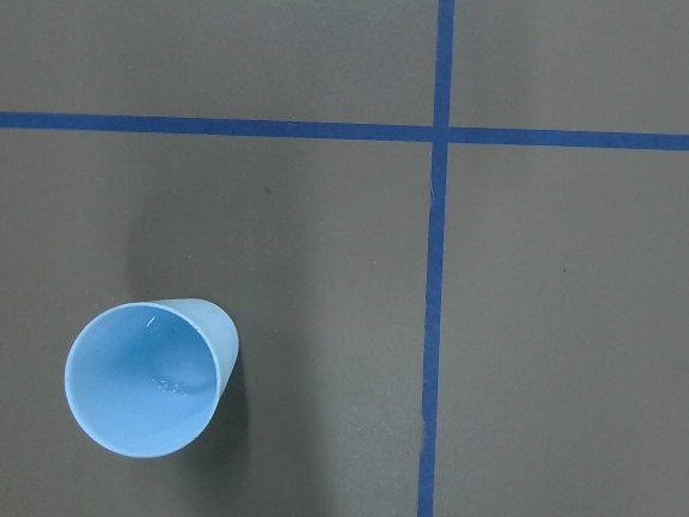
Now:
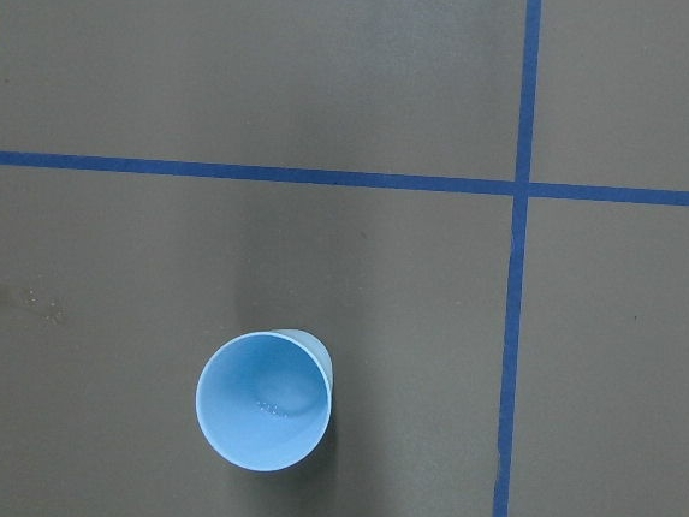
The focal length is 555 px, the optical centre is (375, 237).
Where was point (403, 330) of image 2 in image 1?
[316, 293]
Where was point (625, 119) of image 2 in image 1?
[551, 55]
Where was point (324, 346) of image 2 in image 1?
[227, 316]
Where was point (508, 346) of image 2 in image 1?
[430, 307]
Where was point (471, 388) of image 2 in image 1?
[393, 353]
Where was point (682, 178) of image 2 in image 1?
[611, 118]
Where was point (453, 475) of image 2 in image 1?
[376, 446]
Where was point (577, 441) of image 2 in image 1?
[506, 403]
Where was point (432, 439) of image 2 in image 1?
[352, 409]
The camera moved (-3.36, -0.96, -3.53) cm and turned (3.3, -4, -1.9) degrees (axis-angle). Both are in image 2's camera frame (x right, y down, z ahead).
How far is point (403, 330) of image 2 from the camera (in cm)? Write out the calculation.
Match in image 1: (316, 293)
Lens distortion: small
With the camera's turn undone = (316, 293) rotated by (-3.3, 4, 1.9) degrees = (352, 324)
Parallax in x = 352 - 403 = -51 px
Pixels from centre = 352 - 375 = -23 px
Depth = (focal length * move right - pixels from centre * move ahead) / parallax = (555 * (-3.36) - (-23) * (-3.53)) / (-51) = (-1864.8 - 81.19) / (-51) = -1945.99 / (-51) = 38.2 cm
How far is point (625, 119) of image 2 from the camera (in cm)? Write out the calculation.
Match in image 1: (551, 55)
Lens distortion: small
With the camera's turn undone = (551, 55) rotated by (-3.3, 4, 1.9) degrees = (597, 92)
Parallax in x = 597 - 625 = -28 px
Pixels from centre = 597 - 375 = 222 px
Depth = (focal length * move right - pixels from centre * move ahead) / parallax = (555 * (-3.36) - 222 * (-3.53)) / (-28) = (-1864.8 - (-783.66)) / (-28) = -1081.14 / (-28) = 38.6 cm
